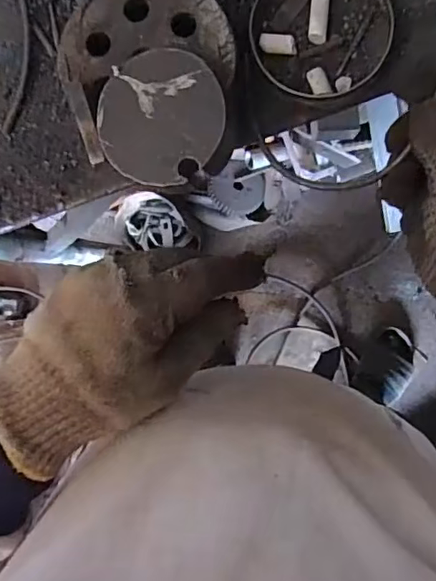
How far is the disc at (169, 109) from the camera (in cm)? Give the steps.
Edge pixels: (161, 47), (161, 188)
Real size ≈ 7.6 cm
Size in the image = 188 - 47 = 141 px
Focal length ≈ 550 px
Distance from the camera = focal length × real size / size in the image = 550 × 7.6 / 141 = 29.6 cm
